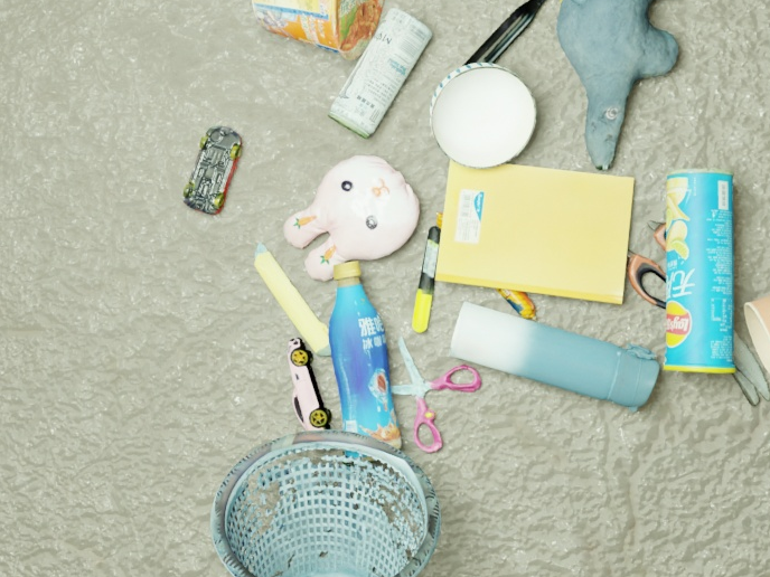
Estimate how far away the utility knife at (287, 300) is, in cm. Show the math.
Opposite edges: (255, 251), (330, 354)
Physical size parallel to the image plane ~ 14.9 cm
Size in the image = sqrt((330 - 255)**2 + (354 - 251)**2) = 127 px
Focal length ~ 1030 px
Depth = focal length * physical size / size in the image = 1030 * 14.9 / 127 = 120.8 cm
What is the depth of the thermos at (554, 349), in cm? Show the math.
Opposite edges: (455, 325), (654, 385)
Physical size parallel to the image plane ~ 22.7 cm
Size in the image = sqrt((654 - 455)**2 + (385 - 325)**2) = 208 px
Depth = focal length * physical size / size in the image = 1030 * 22.7 / 208 = 112.4 cm
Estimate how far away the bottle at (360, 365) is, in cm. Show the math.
Opposite edges: (347, 261), (373, 437)
Physical size parallel to the image plane ~ 20.0 cm
Size in the image = sqrt((373 - 347)**2 + (437 - 261)**2) = 178 px
Depth = focal length * physical size / size in the image = 1030 * 20.0 / 178 = 115.7 cm
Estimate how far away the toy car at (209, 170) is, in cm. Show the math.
Opposite edges: (227, 126), (199, 211)
Physical size parallel to the image plane ~ 10.7 cm
Size in the image = sqrt((227 - 199)**2 + (211 - 126)**2) = 89 px
Depth = focal length * physical size / size in the image = 1030 * 10.7 / 89 = 123.8 cm
